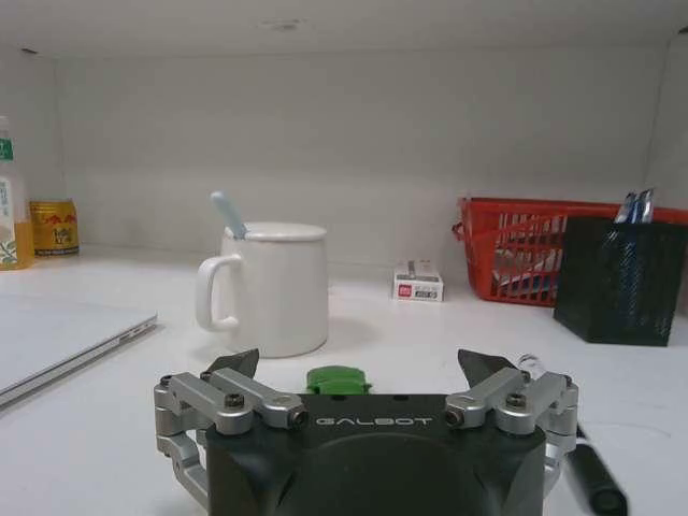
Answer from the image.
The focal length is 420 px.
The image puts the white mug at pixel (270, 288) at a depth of 0.31 m.
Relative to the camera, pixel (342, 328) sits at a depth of 0.39 m.
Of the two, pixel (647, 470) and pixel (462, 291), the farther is pixel (462, 291).
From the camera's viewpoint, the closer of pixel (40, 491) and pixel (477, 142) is pixel (40, 491).
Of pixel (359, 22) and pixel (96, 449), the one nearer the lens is pixel (96, 449).
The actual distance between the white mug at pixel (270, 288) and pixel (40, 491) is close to 0.17 m.
